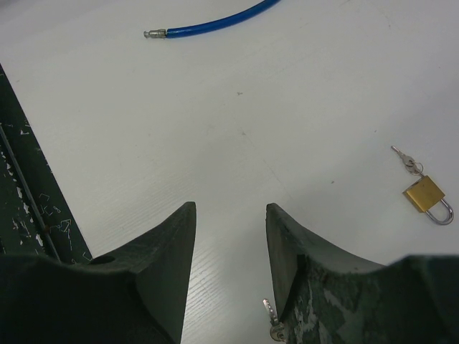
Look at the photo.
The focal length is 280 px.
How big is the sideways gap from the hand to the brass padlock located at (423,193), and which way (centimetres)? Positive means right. 23.1
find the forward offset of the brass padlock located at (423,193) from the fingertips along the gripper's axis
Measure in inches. 4.6
